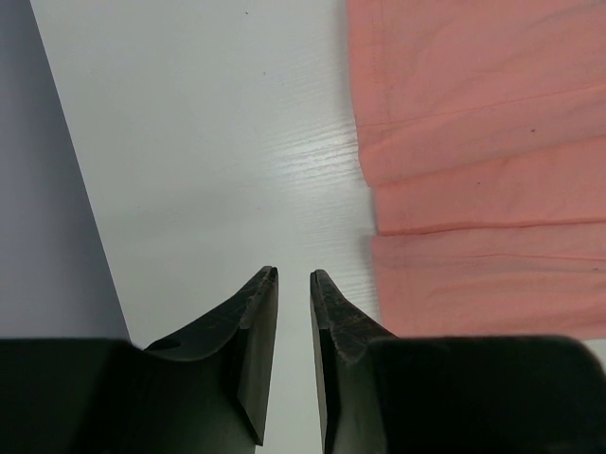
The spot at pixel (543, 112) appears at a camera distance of 24.2 cm.
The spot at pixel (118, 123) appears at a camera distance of 31.9 cm.
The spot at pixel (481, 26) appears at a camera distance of 24.2 cm.
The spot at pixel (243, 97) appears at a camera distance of 29.1 cm.
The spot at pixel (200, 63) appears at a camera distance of 29.3 cm.
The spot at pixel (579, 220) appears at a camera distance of 25.2 cm.
